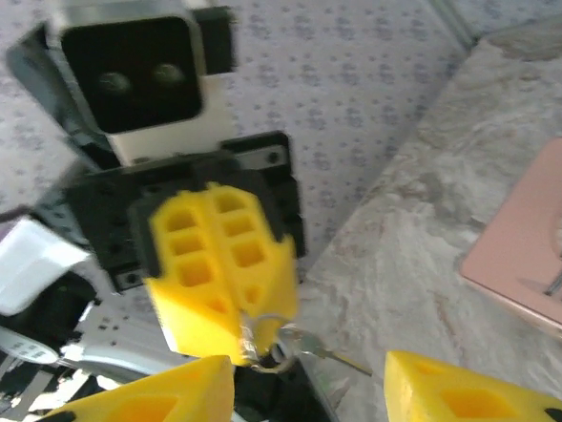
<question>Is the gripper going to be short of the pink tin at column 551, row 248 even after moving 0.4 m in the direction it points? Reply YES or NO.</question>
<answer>NO</answer>
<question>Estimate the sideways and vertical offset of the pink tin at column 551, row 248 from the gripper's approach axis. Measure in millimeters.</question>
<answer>213 mm to the right, 84 mm down</answer>
